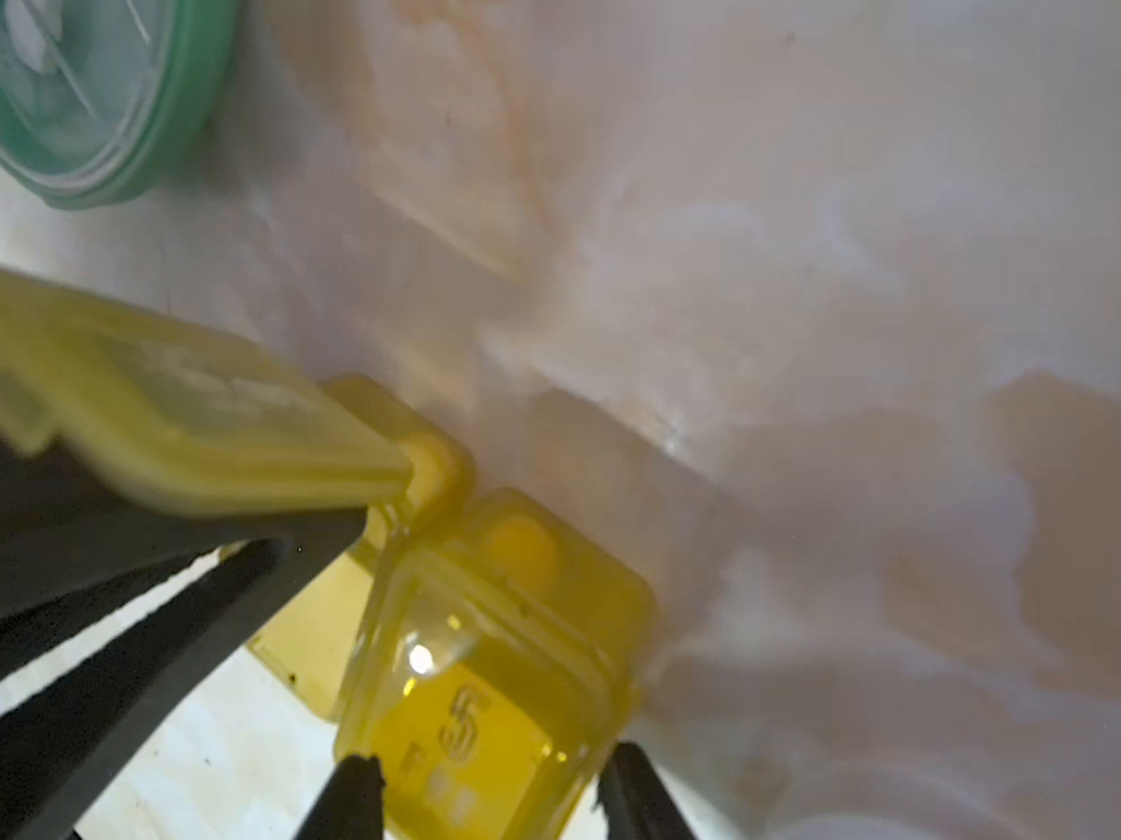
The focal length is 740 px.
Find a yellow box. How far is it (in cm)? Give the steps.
Position in the image: (512, 622)
Endpoints: (366, 619), (603, 763)
Span in pixels = √((603 − 366)² + (763 − 619)²) = 277 px
Physical span ≈ 3.5 cm
Depth = focal length × physical span ÷ span in pixels = 740 × 3.5 ÷ 277 = 9.4 cm
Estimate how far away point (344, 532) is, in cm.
10.6
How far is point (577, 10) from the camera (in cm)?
8.6
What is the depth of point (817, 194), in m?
0.08
